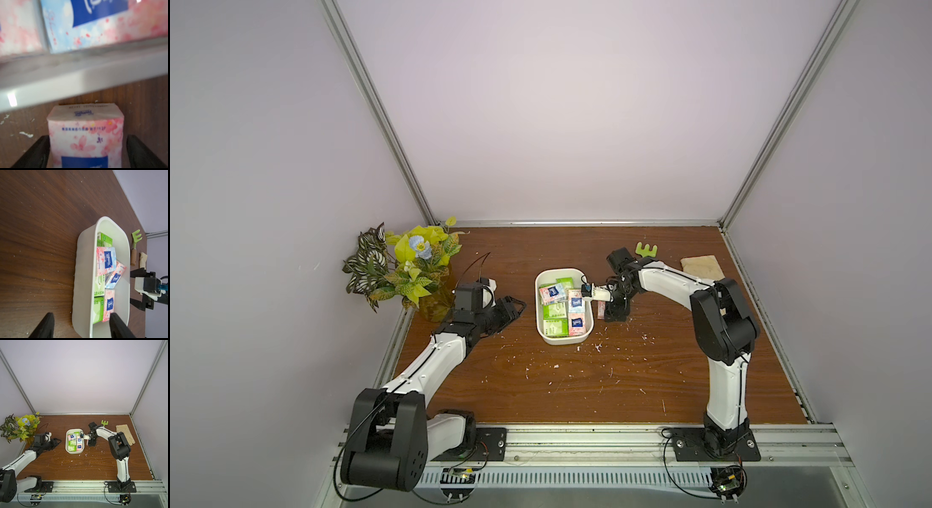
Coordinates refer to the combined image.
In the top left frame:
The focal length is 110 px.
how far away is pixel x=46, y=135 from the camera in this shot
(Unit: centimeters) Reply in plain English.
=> Measured from the camera, pixel x=46, y=135 is 10.0 centimeters away.
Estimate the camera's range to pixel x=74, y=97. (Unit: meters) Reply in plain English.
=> The camera sees pixel x=74, y=97 at a depth of 0.097 meters.
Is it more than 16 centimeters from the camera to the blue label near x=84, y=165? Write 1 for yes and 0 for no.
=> 0
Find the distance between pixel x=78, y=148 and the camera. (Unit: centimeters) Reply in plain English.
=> The camera is separated from pixel x=78, y=148 by 7.4 centimeters.
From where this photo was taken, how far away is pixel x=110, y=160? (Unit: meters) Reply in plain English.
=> The distance from the camera to pixel x=110, y=160 is 0.078 meters.
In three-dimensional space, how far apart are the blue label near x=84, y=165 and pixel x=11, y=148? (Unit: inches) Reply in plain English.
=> A string stretched from the blue label near x=84, y=165 to pixel x=11, y=148 would measure 2.8 inches.
